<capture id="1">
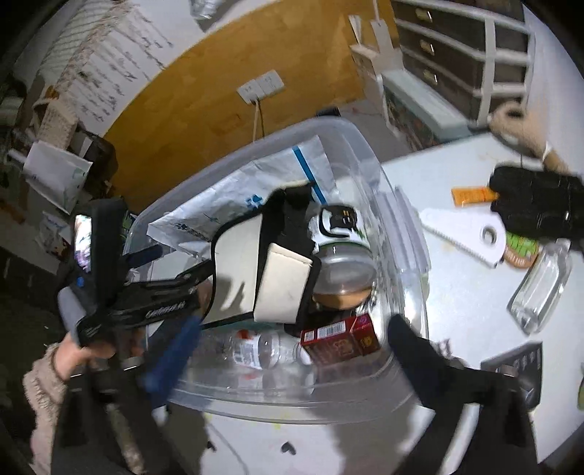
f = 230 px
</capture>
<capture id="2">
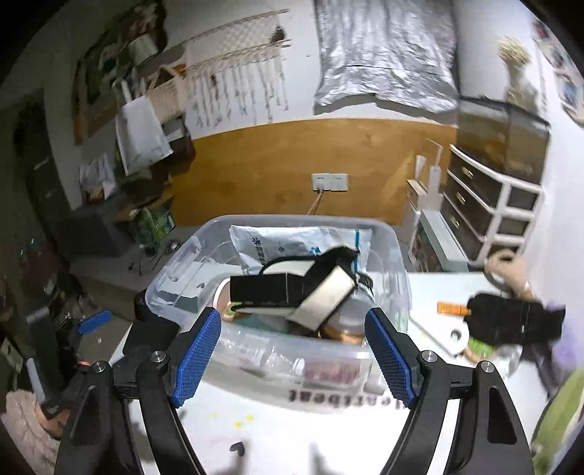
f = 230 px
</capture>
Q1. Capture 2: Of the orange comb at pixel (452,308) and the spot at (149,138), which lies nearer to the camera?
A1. orange comb at pixel (452,308)

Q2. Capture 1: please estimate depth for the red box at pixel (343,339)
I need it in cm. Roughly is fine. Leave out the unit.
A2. 25

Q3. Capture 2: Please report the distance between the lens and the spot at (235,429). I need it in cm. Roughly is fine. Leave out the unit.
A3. 30

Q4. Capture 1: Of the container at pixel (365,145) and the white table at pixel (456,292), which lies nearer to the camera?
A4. container

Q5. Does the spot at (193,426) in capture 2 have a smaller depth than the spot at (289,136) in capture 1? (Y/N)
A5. N

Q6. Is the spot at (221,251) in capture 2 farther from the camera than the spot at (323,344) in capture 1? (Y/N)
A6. Y

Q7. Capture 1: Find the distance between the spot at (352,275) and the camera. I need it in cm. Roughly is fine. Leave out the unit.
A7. 25

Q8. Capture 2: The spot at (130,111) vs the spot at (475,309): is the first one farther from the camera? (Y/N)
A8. Y

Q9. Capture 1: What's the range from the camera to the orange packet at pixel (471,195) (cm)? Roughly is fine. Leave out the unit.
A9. 29

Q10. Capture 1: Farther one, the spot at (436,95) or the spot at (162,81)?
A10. spot at (162,81)

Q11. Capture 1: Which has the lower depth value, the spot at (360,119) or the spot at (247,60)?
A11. spot at (247,60)

